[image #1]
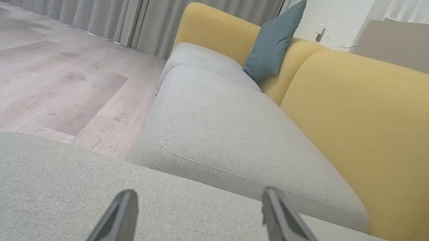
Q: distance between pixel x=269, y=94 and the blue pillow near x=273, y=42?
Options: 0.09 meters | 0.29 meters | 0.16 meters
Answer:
0.29 meters
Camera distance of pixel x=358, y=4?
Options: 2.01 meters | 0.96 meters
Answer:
2.01 meters
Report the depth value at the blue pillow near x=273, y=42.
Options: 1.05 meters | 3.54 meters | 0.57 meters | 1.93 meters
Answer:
1.93 meters
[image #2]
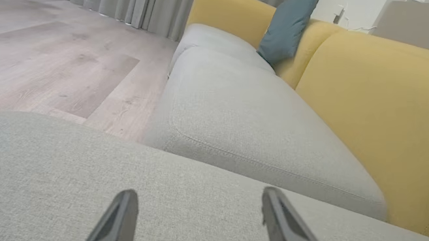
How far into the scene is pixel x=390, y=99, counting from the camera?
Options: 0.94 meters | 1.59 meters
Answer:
0.94 meters
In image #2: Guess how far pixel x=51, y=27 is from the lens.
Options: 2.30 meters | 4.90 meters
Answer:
2.30 meters
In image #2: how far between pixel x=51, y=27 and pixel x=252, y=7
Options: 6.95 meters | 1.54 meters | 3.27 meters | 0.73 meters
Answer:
1.54 meters
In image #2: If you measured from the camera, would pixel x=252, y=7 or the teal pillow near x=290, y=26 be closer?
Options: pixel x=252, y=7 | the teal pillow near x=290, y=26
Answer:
the teal pillow near x=290, y=26
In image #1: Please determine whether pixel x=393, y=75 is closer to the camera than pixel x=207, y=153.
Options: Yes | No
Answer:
No
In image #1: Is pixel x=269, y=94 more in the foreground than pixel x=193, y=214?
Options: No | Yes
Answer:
No
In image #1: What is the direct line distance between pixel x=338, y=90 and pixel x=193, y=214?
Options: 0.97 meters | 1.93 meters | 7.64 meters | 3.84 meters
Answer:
0.97 meters
